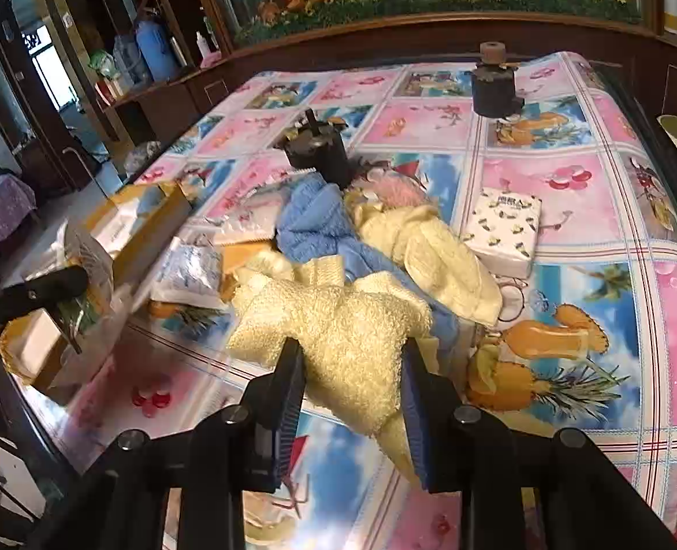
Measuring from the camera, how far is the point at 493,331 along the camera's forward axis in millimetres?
216

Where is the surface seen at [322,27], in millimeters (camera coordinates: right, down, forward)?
(-75, -989, 1181)

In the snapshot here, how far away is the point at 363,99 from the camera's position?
514 millimetres

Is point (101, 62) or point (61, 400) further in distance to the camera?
point (101, 62)

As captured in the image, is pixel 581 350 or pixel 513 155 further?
pixel 513 155

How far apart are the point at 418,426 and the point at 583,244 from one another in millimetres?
234

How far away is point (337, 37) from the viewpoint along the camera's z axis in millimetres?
1164

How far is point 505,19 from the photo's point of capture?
882 mm

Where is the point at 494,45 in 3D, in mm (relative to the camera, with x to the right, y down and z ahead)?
(191, -280, 340)

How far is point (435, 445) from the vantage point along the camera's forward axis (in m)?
0.072

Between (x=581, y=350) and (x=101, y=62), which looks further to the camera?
(x=101, y=62)

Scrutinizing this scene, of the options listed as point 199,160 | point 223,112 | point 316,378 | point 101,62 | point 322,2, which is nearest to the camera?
point 316,378

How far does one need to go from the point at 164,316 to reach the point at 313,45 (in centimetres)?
132.8

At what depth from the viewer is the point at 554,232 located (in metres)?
0.249

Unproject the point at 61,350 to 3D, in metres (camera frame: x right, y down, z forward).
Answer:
(-0.263, 0.076, 0.258)

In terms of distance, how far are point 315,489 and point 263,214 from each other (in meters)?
0.200

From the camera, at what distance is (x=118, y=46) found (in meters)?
1.354

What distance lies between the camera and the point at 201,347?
272mm

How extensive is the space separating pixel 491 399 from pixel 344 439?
9.0 centimetres

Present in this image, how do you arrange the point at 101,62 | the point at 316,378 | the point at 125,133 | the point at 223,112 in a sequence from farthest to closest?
1. the point at 125,133
2. the point at 101,62
3. the point at 223,112
4. the point at 316,378

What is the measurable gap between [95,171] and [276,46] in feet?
10.047

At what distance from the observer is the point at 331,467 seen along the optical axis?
187mm

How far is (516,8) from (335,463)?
1394 mm
